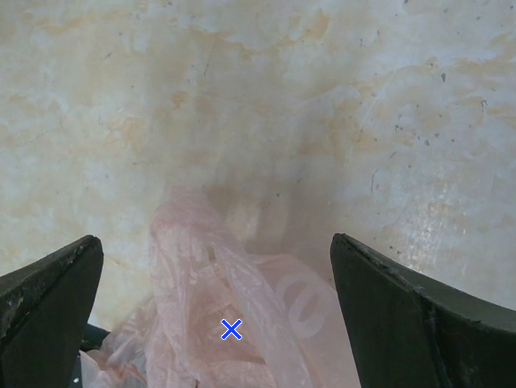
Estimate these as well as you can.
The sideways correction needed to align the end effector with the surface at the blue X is 0.8 cm to the right.
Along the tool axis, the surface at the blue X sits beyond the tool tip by 2.6 cm.
